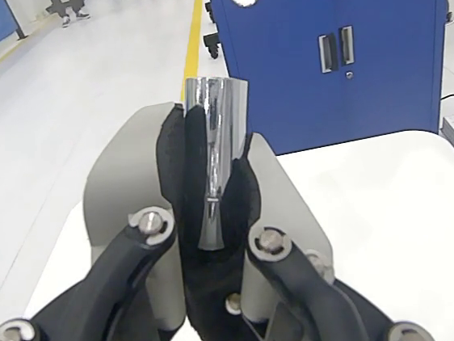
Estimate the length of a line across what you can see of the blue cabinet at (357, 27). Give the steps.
Actual span ≈ 61.7 cm
Opposite edges: (221, 48), (446, 14)
Span in pixels = √((446 - 221)² + (48 - 14)²) = 228 px
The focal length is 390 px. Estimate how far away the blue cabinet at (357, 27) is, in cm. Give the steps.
Distance = focal length × actual span / span in pixels = 390 × 61.7 / 228 = 105.5 cm
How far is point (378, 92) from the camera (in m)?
1.145
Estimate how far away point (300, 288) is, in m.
0.077
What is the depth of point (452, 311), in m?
0.358
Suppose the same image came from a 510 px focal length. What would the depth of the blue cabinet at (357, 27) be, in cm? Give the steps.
Distance = focal length × actual span / span in pixels = 510 × 61.7 / 228 = 138.0 cm
